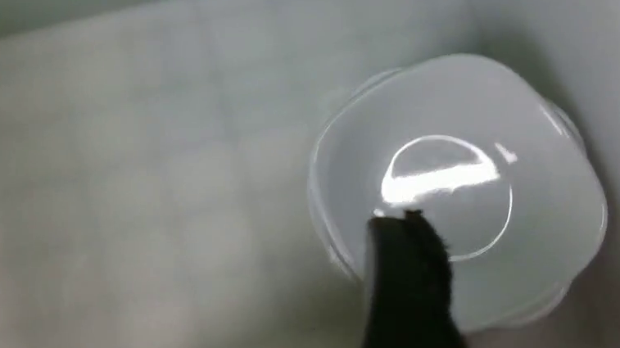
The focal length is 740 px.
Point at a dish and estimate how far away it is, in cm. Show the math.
Location: (497, 119)
Endpoints: (345, 107), (574, 281)
Size in pixels = sqrt((574 - 345)^2 + (281 - 107)^2) = 288 px
Physical size: about 12.7 cm
Depth = focal length * physical size / size in pixels = 740 * 12.7 / 288 = 32.6 cm
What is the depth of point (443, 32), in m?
0.45
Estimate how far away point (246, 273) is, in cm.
42.3
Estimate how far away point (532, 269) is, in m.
0.34
